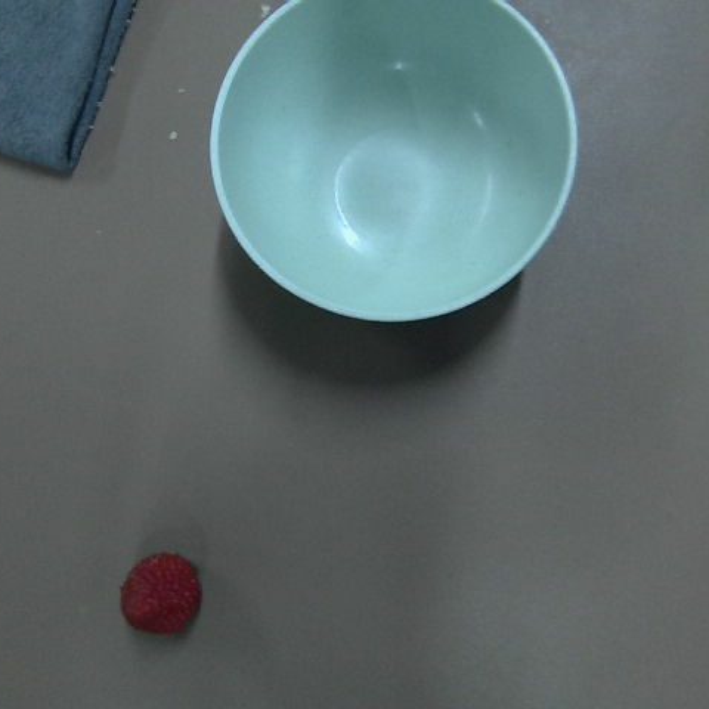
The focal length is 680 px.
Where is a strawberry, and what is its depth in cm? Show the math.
Pixel: (161, 591)
Edge pixels: (121, 593), (200, 593)
Span in the image = 200 - 121 = 79 px
Real span ~ 3.0 cm
Depth = focal length * real span / span in the image = 680 * 3.0 / 79 = 25.8 cm
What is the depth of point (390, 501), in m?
0.295
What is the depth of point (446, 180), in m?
0.300
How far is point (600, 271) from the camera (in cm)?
29.9
